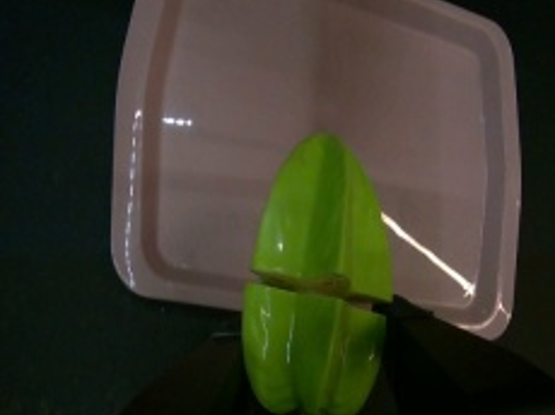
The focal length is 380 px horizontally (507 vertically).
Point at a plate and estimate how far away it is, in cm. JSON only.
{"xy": [218, 90], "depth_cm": 18.2}
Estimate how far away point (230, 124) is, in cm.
18.3
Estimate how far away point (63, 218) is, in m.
0.164
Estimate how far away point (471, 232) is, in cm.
21.2
